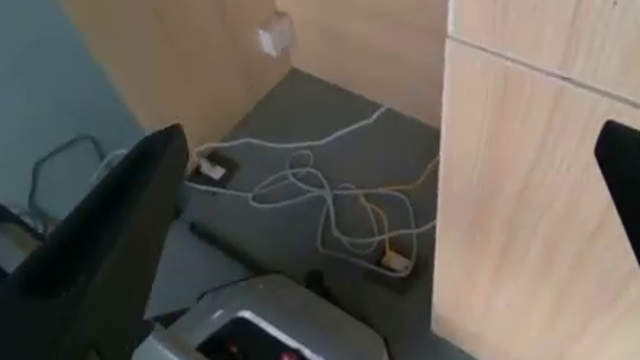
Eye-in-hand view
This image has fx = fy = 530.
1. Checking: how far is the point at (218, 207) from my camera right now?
approx. 141.5 centimetres
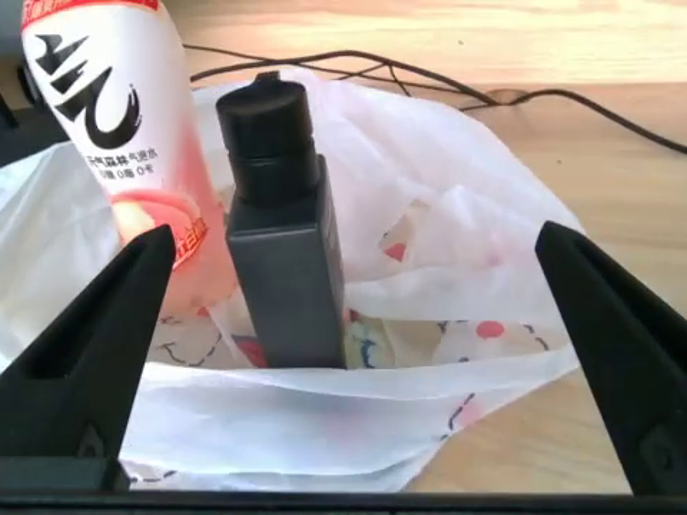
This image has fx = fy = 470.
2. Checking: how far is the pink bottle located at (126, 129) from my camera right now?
approx. 20.0 centimetres
